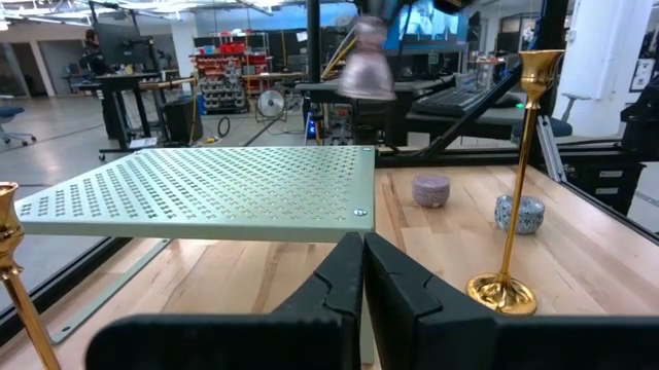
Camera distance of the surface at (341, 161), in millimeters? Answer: 308
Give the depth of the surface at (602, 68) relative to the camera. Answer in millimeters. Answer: 2849
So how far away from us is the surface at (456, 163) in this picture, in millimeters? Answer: 755
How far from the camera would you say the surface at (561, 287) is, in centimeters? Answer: 38.0
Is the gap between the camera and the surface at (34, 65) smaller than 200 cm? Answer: No.
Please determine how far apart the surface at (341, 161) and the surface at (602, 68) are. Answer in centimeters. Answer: 359.4
